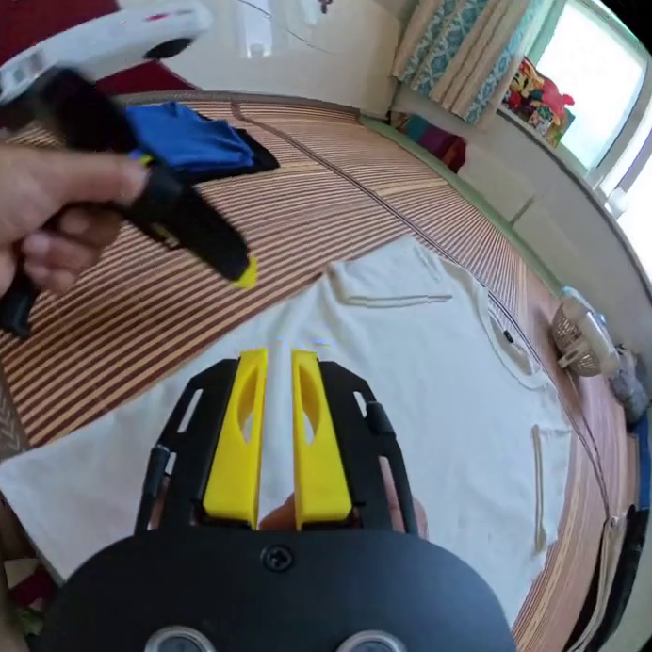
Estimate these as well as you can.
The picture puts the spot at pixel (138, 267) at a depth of 33.3 cm.
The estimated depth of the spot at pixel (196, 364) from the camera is 28.4 cm.
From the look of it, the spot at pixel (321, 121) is 122.9 cm from the camera.
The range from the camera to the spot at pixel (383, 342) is 42.4 cm.
